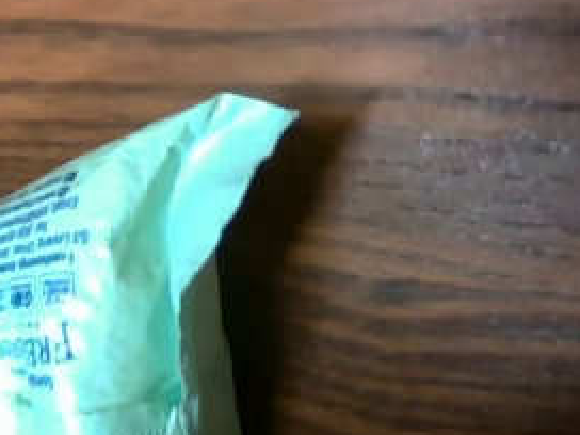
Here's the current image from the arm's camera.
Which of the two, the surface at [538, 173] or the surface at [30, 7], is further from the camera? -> surface at [30, 7]
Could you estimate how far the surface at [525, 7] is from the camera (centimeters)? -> 7.8
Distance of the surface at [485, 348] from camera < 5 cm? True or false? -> False
